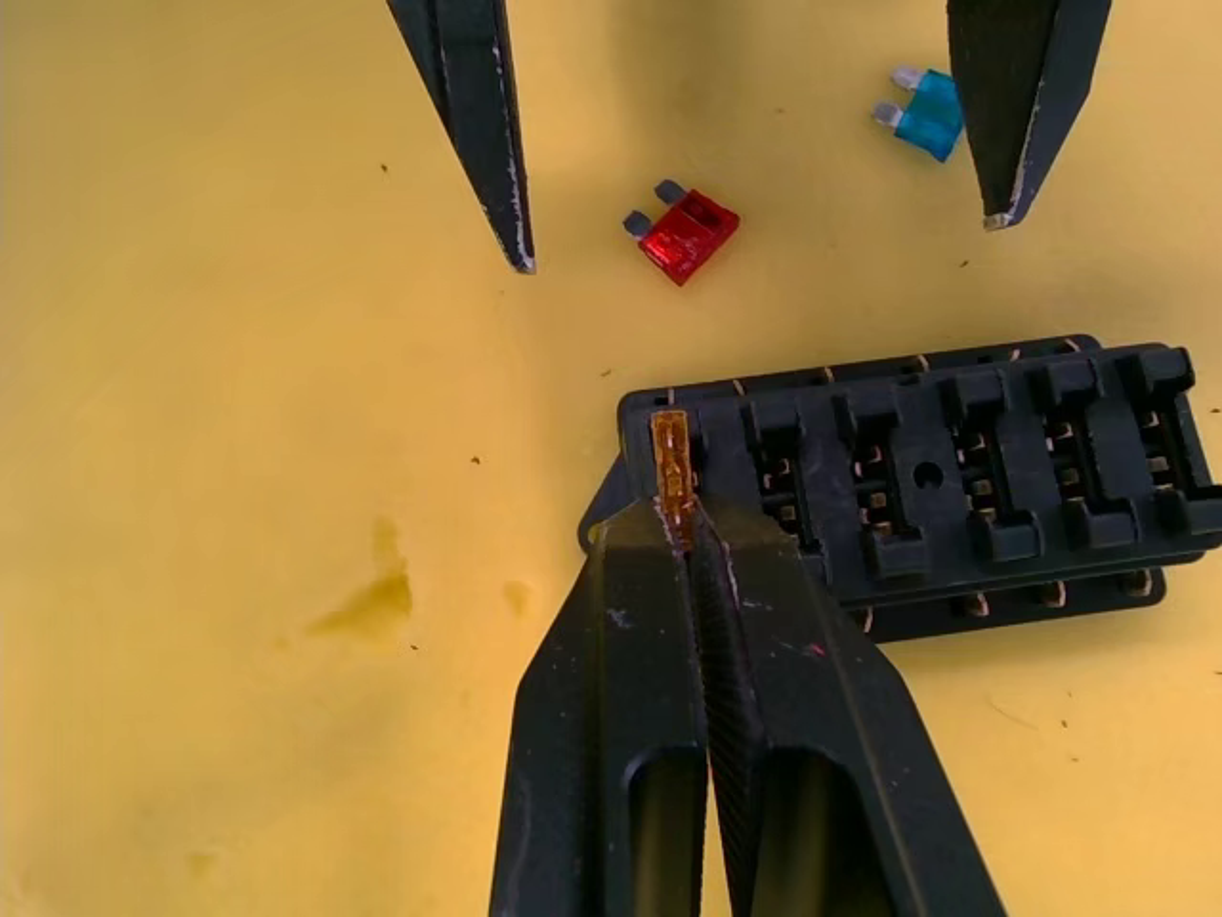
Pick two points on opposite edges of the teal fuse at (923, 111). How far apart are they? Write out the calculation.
Real span: about 1.8 cm
Opposite edges: (907, 143), (944, 73)
Span in the image = sqrt((944 - 907)^2 + (143 - 73)^2) = 79 px
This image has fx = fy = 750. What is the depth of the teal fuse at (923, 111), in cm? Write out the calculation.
Distance from the camera = focal length * real span / span in the image = 750 * 1.8 / 79 = 17.1 cm
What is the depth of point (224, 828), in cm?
13.8
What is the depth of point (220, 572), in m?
0.15
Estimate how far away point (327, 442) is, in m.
0.15
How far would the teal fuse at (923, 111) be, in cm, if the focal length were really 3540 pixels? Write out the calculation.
Distance from the camera = focal length * real span / span in the image = 3540 * 1.8 / 79 = 80.7 cm
